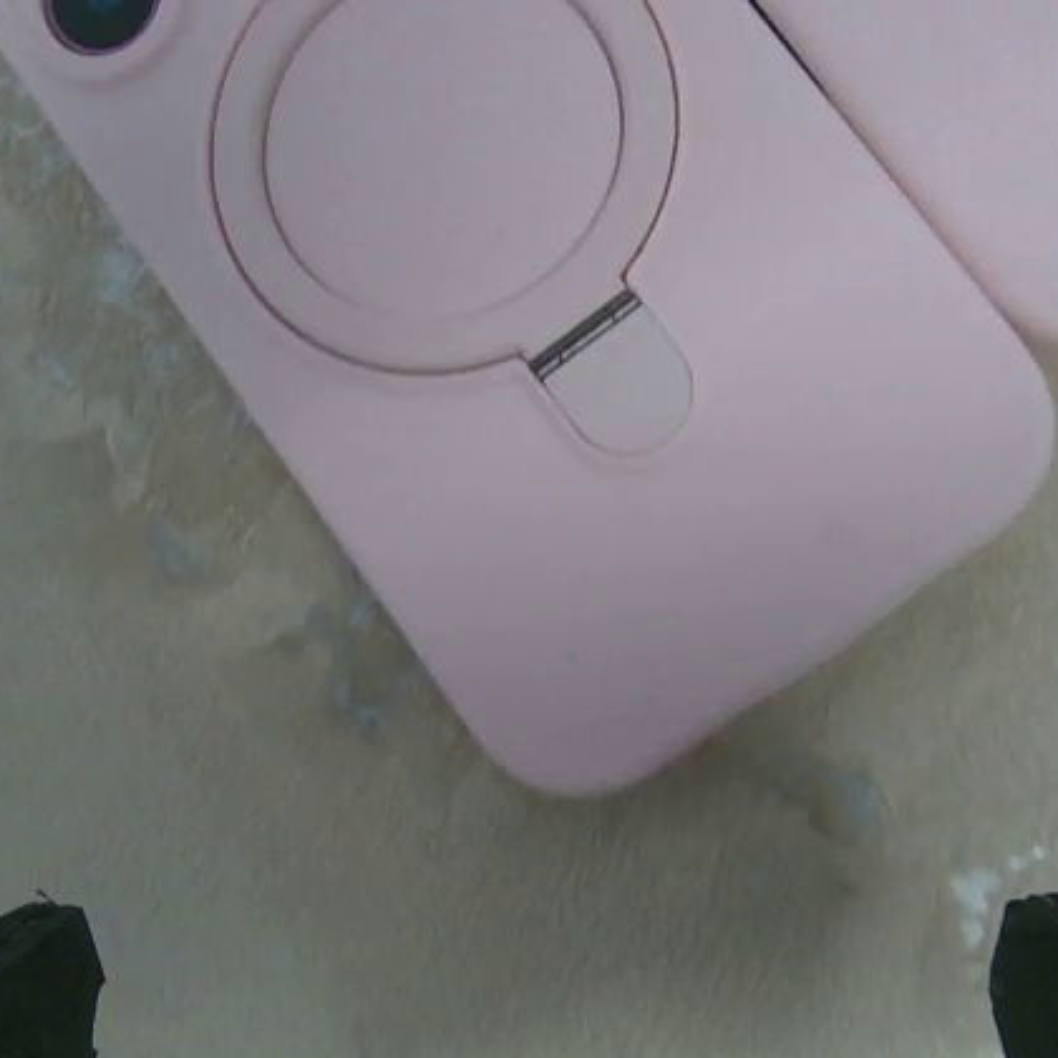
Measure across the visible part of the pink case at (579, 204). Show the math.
True span ≈ 7.5 cm
Endpoints: (260, 427), (791, 57)
Span in pixels = √((791 - 260)² + (427 - 57)²) = 647 px
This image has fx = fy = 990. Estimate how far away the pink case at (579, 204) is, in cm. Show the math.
Distance = focal length · true span / span in pixels = 990 · 7.5 / 647 = 11.5 cm
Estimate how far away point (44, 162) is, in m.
0.135
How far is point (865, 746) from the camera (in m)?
0.118
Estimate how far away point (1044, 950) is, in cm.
8.6
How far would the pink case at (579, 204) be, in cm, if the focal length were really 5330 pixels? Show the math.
Distance = focal length · true span / span in pixels = 5330 · 7.5 / 647 = 61.8 cm
